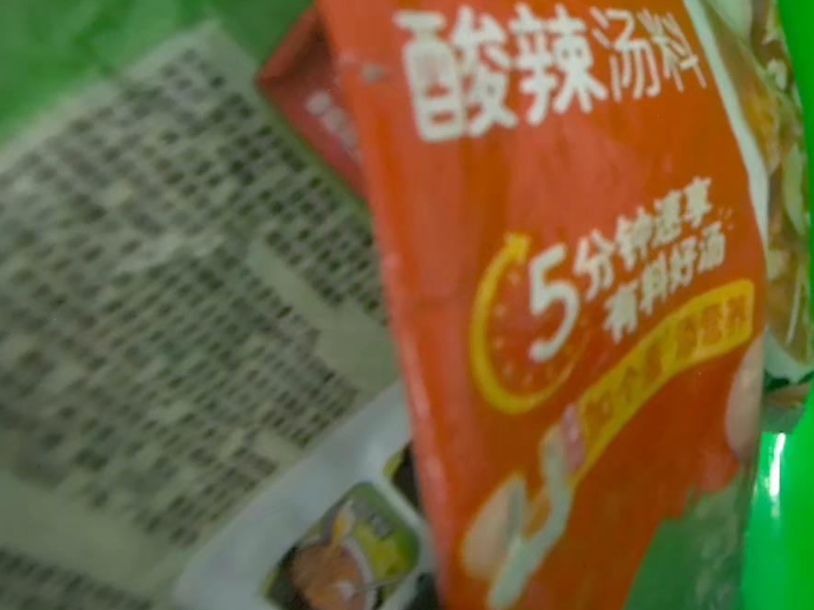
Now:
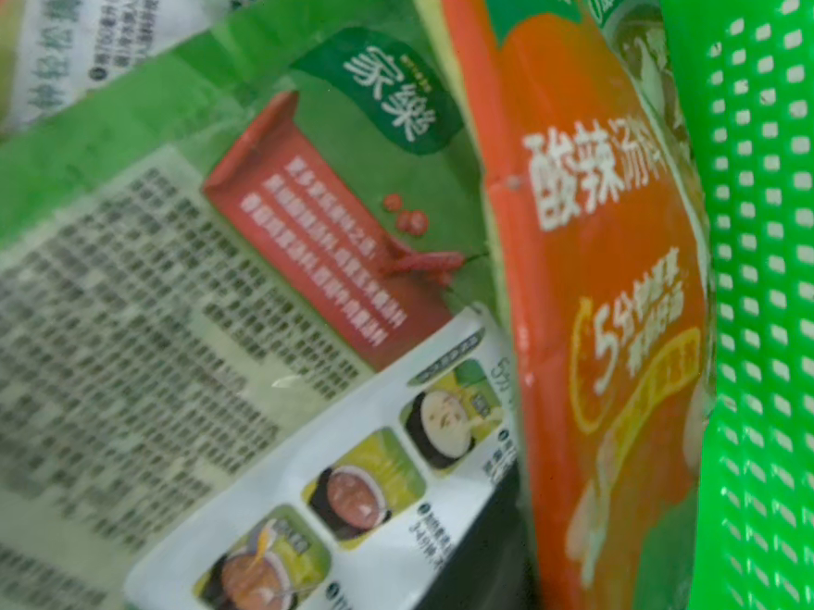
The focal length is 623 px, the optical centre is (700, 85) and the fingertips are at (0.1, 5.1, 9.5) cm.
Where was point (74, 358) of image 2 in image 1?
[96, 301]
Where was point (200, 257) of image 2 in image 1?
[257, 171]
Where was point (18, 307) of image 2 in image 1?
[15, 230]
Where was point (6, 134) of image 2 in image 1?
out of view
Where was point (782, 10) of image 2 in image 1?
out of view
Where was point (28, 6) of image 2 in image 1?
out of view
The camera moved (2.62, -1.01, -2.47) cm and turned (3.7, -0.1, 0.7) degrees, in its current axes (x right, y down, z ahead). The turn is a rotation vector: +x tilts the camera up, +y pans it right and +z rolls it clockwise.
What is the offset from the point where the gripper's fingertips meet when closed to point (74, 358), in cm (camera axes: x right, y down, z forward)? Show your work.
Same point in image 1: (96, 301)
Lens distortion: small
With the camera's turn undone = (96, 301) rotated by (-3.7, 0.1, -0.7) degrees = (86, 354)
Shift in x = 86 - 74 = 12 px
Pixels from centre = 86 - 700 = -614 px
Depth = (focal length * move right - pixels from centre * move ahead) / shift = (623 * 2.62 - (-614) * (-2.47)) / 12 = (1632.26 - 1516.58) / 12 = 115.68 / 12 = 9.6 cm
Right of the camera ≈ -9.7 cm
Down from the camera ≈ 4.0 cm
Offset = (right, down, depth) - fingertips = (-9.7, 4.0, 9.6) - (0.1, 5.1, 9.5) = (-9.8, -1.1, 0.1) cm
Would the fingertips close on that exact spot? no
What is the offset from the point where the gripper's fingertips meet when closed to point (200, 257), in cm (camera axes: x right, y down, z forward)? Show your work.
Same point in image 1: (257, 171)
Lens distortion: small
With the camera's turn undone = (257, 171) rotated by (-3.7, 0.1, -0.7) degrees = (255, 218)
Shift in x = 255 - 200 = 55 px
Pixels from centre = 255 - 700 = -445 px
Depth = (focal length * move right - pixels from centre * move ahead) / shift = (623 * 2.62 - (-445) * (-2.47)) / 55 = (1632.26 - 1099.15) / 55 = 533.11 / 55 = 9.7 cm
Right of the camera ≈ -7.8 cm
Down from the camera ≈ 2.5 cm
Offset = (right, down, depth) - fingertips = (-7.8, 2.5, 9.7) - (0.1, 5.1, 9.5) = (-7.9, -2.6, 0.2) cm
Would the fingertips close on that exact spot? no
